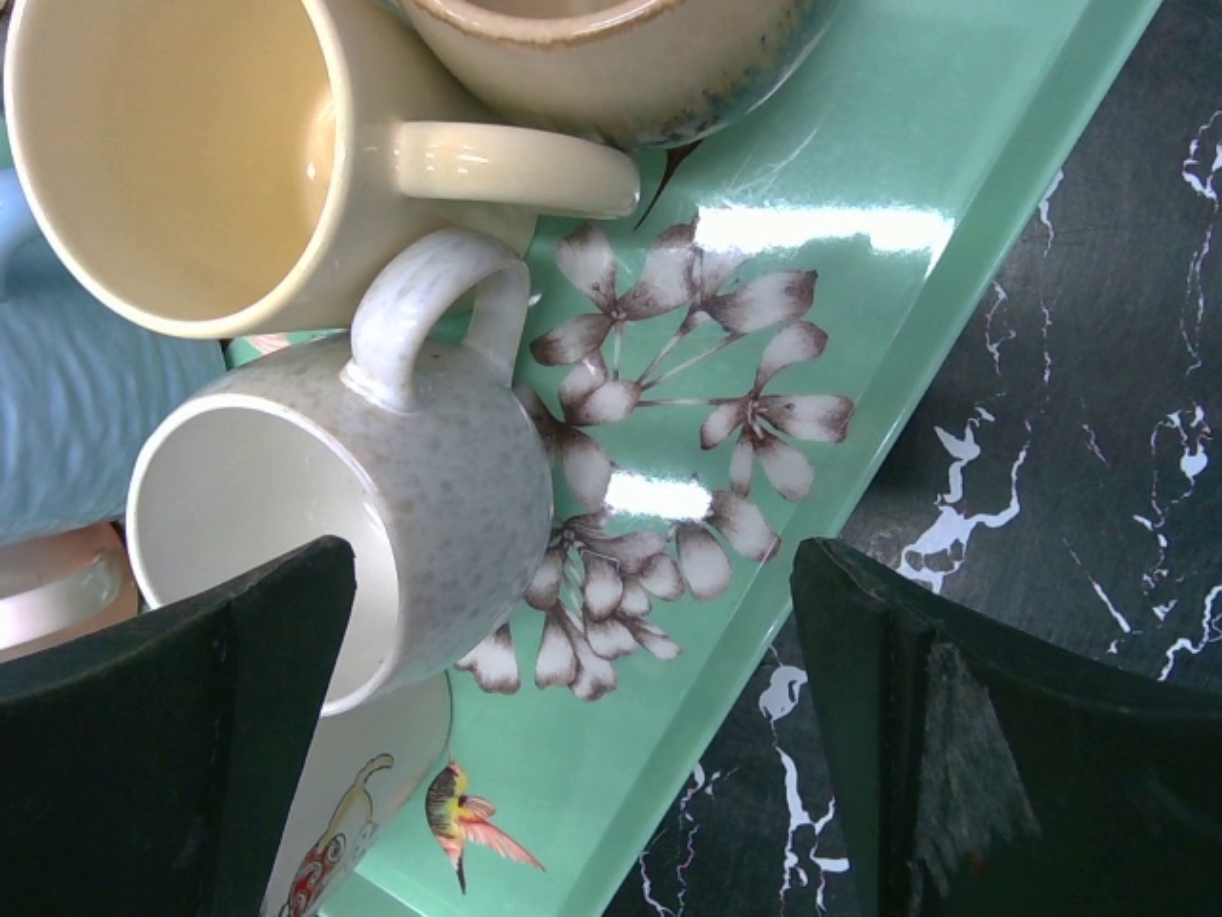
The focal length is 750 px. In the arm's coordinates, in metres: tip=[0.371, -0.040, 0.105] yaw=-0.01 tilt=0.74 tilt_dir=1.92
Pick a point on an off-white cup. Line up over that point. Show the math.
Off-white cup: at (226, 161)
Where the gripper would land: (663, 468)
Gap right in the image ~ -0.111 m
Gap up in the image ~ 0.085 m
Image right, in the arm's axes = (cos(yaw), sin(yaw)) = (cos(-0.01), sin(-0.01)) = (1.000, -0.010)
Image up, in the arm's axes = (-sin(yaw), cos(yaw)) = (0.010, 1.000)
Move = gap right * image right + gap up * image up = -0.111 * (1.000, -0.010) + 0.085 * (0.010, 1.000) = (-0.110, 0.086) m
Goal = tip + move = (0.371, -0.040) + (-0.110, 0.086) = (0.261, 0.046) m
Length of the move = sqrt((-0.110)**2 + 0.086**2) = 0.140 m
Lined up before moving (within 0.02 m)? 0.140 >= 0.02, so no
